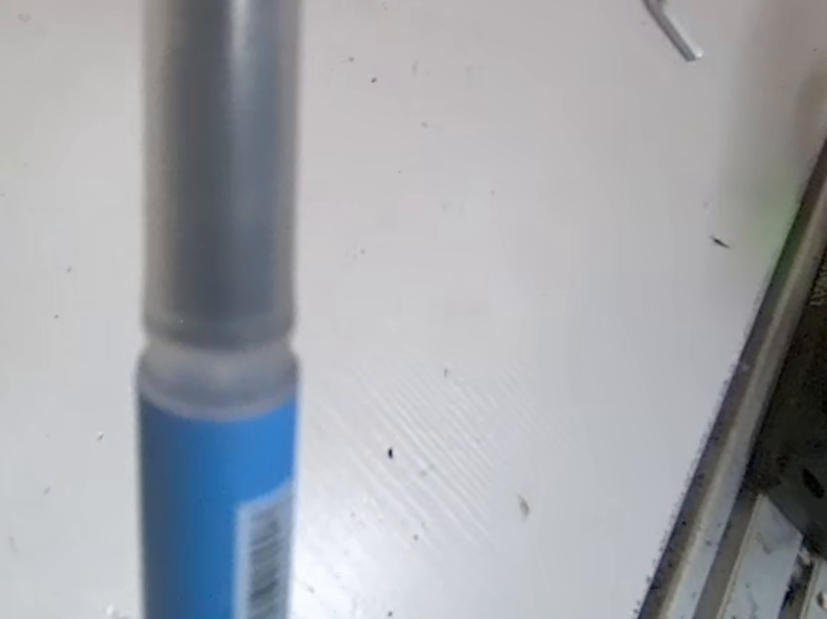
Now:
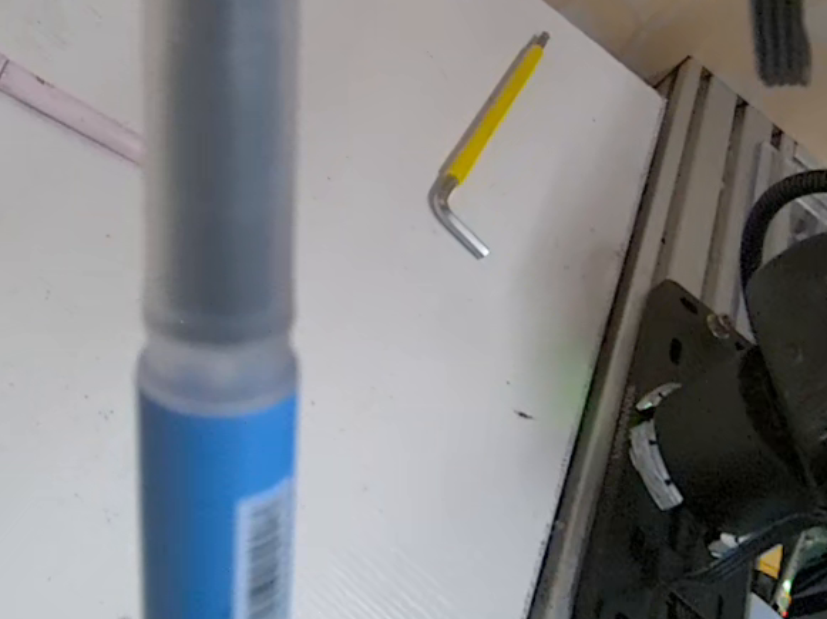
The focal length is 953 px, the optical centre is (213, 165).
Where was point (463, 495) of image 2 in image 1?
[646, 318]
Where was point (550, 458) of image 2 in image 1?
[742, 294]
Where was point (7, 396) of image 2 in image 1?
hidden
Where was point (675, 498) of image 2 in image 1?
out of view
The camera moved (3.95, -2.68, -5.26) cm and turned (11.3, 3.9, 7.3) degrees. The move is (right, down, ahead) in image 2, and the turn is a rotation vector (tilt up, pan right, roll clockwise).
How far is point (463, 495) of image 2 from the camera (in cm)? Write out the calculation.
In image 1: (646, 318)
Lens distortion: small, but non-square pixels can throw off triangulation
Depth by eye ≈ 38.7 cm
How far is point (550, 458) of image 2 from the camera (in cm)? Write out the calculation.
In image 1: (742, 294)
Lens distortion: small, but non-square pixels can throw off triangulation
Depth by eye ≈ 41.6 cm
